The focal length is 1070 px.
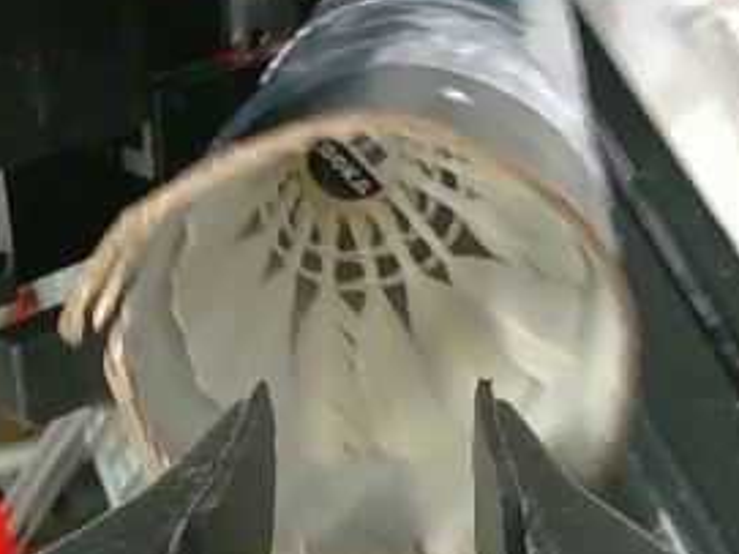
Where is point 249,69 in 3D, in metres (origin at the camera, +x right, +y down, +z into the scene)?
(-0.028, -0.049, 0.257)

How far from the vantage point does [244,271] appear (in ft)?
0.52

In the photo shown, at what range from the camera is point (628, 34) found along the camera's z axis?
45.2cm

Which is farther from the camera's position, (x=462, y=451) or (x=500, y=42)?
(x=500, y=42)

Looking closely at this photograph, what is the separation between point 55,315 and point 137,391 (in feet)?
0.28

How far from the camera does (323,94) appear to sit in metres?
0.14

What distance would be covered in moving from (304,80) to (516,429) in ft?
0.20

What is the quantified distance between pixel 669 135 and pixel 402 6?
0.923 feet

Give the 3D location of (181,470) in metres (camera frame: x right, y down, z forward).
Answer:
(-0.020, 0.020, 0.114)

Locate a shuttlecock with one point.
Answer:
(358, 282)

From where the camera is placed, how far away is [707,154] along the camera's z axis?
426 millimetres

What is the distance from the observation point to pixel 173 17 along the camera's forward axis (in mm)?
246

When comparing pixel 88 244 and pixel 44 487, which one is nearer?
pixel 88 244

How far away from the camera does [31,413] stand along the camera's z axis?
8.71 inches

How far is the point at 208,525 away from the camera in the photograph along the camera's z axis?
113mm

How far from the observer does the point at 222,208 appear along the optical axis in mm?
153

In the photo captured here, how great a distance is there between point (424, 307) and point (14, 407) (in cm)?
10.3
